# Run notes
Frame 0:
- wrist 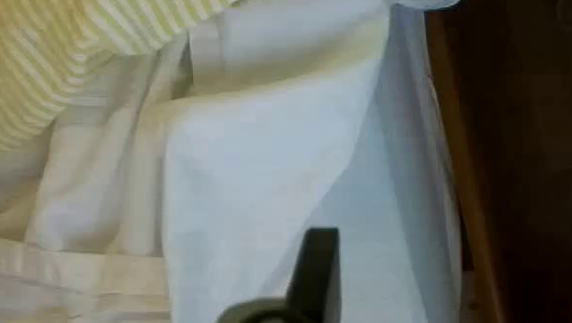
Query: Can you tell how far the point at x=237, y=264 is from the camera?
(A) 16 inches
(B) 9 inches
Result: (A) 16 inches
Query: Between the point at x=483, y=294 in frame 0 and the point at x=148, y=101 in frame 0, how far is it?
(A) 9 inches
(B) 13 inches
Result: (B) 13 inches
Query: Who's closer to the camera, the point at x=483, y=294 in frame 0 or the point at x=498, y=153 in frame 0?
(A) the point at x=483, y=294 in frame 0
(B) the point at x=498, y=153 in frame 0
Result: (A) the point at x=483, y=294 in frame 0
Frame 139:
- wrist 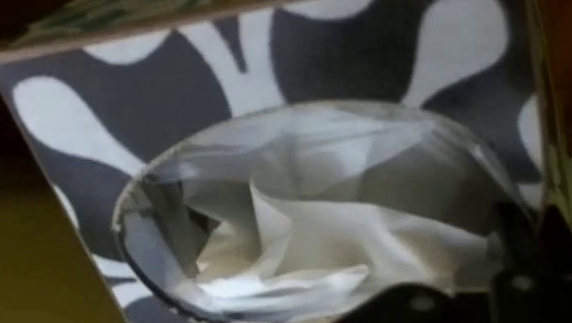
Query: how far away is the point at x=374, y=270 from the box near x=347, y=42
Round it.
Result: 2 inches
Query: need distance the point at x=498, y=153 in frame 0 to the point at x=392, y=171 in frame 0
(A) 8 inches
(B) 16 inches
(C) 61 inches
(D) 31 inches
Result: (D) 31 inches
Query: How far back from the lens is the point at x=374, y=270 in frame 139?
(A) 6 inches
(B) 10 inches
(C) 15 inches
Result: (A) 6 inches
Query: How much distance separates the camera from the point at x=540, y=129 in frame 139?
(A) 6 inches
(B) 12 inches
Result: (A) 6 inches
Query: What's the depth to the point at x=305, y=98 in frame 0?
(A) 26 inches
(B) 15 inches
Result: (B) 15 inches
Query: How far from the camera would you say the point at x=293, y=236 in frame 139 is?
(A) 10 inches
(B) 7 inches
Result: (B) 7 inches
